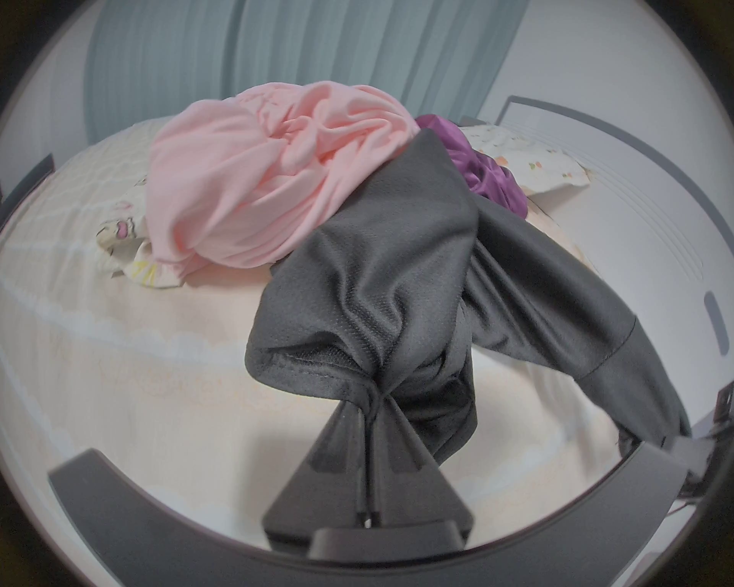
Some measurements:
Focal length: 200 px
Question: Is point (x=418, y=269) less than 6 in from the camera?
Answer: yes

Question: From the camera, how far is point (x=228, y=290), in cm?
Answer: Depth: 10.5 cm.

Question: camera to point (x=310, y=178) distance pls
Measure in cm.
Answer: 8.7 cm.

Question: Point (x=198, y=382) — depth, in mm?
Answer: Roughly 71 mm.

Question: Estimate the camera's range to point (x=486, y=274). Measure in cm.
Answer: Point (x=486, y=274) sits about 11.4 cm away.

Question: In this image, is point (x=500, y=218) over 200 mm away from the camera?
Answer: no

